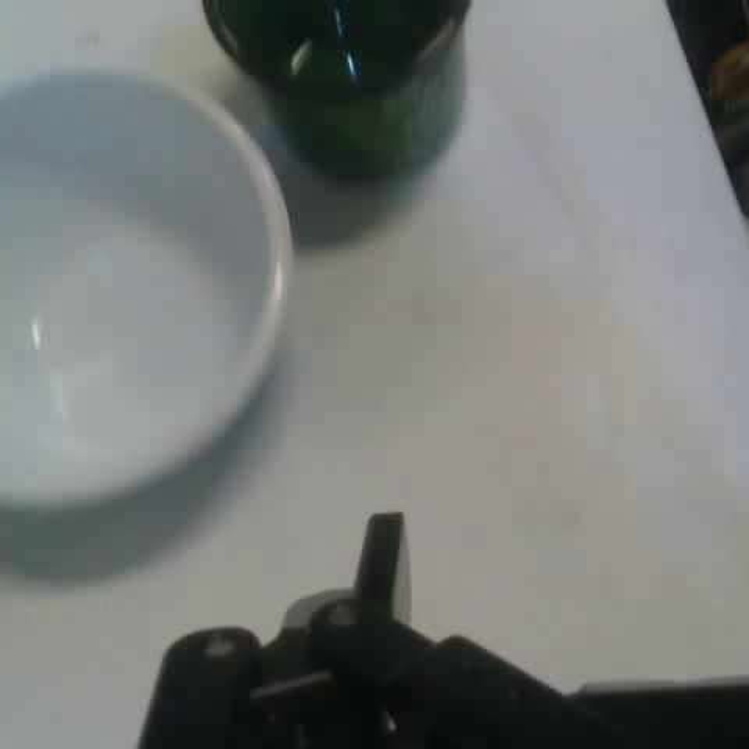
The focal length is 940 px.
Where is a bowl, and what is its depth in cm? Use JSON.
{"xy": [94, 280], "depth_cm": 36.4}
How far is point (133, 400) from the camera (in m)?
0.349
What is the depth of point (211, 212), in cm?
34.0
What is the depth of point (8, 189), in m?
0.346
